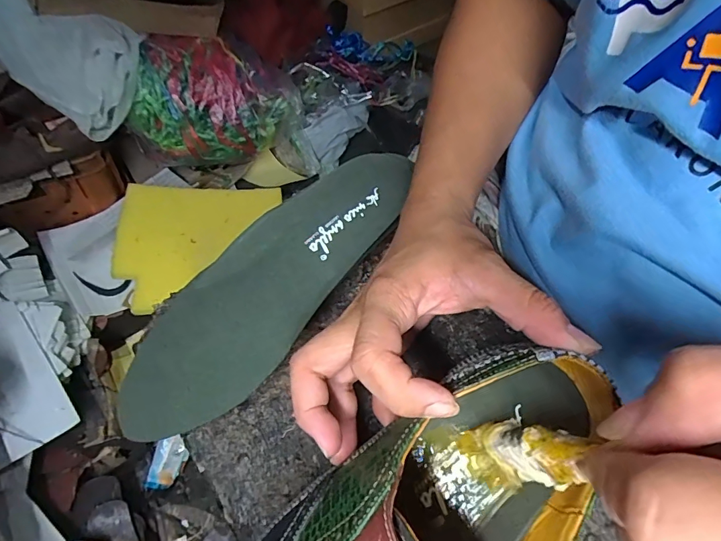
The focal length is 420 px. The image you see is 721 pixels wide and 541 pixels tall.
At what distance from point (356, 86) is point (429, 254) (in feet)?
2.483

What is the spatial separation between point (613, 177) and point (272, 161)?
0.707 m

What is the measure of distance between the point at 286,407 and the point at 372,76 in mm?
821

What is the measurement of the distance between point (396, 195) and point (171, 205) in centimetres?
52.3

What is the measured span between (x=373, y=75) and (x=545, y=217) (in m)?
0.776

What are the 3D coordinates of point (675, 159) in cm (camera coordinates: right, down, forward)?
(14.9, -5.3, 19.9)

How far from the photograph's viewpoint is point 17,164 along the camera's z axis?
0.655 m

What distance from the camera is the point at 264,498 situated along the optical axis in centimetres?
27.4

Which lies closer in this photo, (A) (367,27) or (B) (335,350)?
(B) (335,350)

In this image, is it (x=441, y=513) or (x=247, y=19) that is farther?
(x=247, y=19)

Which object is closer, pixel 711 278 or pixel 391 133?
pixel 711 278

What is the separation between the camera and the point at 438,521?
22.1 cm

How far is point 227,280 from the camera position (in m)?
0.312

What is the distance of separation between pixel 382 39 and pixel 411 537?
0.963 metres

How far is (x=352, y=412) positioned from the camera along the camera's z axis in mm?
253

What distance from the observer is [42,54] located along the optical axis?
58.4cm

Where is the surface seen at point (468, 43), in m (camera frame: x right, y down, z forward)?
(0.078, -0.163, 0.303)

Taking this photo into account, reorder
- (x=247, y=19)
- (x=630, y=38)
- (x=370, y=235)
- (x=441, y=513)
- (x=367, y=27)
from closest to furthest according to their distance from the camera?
(x=630, y=38) → (x=441, y=513) → (x=370, y=235) → (x=247, y=19) → (x=367, y=27)

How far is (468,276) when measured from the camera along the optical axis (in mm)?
210

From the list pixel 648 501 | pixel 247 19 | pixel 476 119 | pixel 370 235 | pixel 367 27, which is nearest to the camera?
pixel 648 501

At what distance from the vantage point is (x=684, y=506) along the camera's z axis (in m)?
0.089

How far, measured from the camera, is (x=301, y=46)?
2.766ft

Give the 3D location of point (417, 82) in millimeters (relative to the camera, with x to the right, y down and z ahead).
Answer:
(126, -414, 924)
